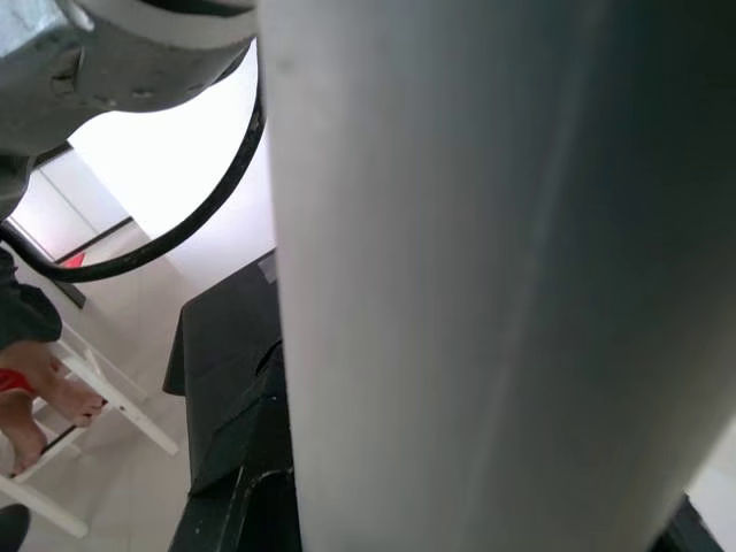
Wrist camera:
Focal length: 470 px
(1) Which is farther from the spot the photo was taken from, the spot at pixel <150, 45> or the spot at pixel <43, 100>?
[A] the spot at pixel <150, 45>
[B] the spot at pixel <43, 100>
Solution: B
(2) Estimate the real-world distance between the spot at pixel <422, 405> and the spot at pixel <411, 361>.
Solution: 0.6cm
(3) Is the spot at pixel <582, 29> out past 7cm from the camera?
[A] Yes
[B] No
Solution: B
